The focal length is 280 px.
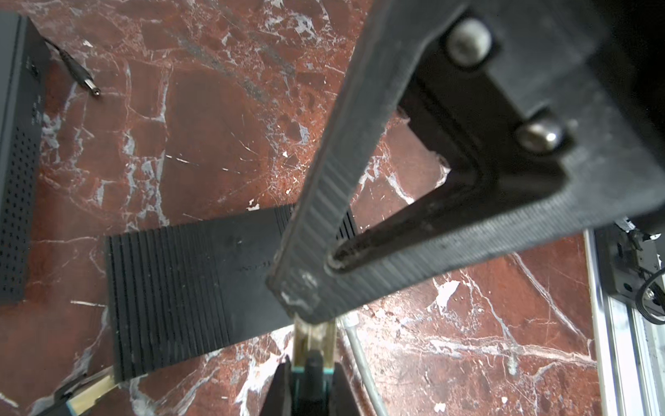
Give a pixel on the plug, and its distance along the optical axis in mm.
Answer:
[312, 397], 78 mm

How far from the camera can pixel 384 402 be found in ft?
0.581

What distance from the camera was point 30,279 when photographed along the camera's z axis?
13.5 cm

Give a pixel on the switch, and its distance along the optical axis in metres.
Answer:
(181,281), 0.137 metres

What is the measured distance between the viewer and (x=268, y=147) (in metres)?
0.214

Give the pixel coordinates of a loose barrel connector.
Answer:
[82,74]

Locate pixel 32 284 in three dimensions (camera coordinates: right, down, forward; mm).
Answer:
(-160, 38, 134)

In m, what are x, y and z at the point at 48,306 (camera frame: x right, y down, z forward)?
(-0.150, 0.049, 0.133)

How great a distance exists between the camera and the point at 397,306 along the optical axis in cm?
20.4

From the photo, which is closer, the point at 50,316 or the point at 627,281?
the point at 50,316

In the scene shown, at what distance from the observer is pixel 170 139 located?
0.619ft

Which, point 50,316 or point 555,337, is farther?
point 555,337

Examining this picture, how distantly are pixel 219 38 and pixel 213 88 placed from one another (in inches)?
2.00

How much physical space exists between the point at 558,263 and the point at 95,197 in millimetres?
379

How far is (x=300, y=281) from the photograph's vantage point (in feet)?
0.218

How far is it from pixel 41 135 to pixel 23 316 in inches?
3.97

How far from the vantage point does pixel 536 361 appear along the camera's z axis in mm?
229

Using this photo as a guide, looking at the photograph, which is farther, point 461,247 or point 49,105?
point 49,105

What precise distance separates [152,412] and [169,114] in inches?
6.89

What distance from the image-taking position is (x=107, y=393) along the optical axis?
0.129 metres
